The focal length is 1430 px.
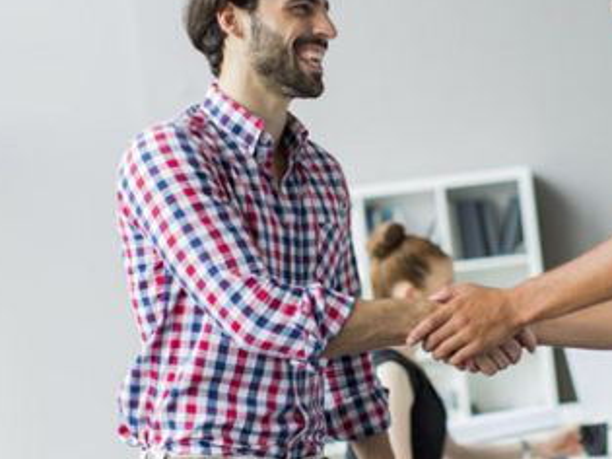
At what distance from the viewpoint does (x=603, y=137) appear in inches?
236

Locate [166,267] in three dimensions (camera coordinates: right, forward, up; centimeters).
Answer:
(-21, 214, -6)

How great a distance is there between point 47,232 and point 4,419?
2.65 ft

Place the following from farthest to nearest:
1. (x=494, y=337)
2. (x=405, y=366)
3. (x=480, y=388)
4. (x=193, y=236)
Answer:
(x=480, y=388)
(x=405, y=366)
(x=494, y=337)
(x=193, y=236)

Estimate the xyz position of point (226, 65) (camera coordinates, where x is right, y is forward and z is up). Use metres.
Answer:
(-0.13, 2.46, 0.28)

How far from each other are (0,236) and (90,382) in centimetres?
72

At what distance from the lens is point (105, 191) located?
6158mm

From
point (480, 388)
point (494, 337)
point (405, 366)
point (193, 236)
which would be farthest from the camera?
point (480, 388)

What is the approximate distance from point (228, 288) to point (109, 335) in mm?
4178

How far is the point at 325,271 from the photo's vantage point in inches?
92.2

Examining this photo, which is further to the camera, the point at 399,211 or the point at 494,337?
the point at 399,211

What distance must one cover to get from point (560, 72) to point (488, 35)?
34 centimetres

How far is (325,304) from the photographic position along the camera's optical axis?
2121mm

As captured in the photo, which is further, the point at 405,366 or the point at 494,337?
the point at 405,366

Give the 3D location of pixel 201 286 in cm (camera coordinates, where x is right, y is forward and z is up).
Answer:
(-15, 207, -8)

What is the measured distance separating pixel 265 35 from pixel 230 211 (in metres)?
0.40

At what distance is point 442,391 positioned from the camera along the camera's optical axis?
580cm

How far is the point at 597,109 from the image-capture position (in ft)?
19.7

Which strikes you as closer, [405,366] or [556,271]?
[556,271]

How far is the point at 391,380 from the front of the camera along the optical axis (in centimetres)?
357

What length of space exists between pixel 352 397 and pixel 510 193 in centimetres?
358

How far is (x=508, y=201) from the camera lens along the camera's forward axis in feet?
19.3

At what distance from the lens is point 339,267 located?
241 centimetres
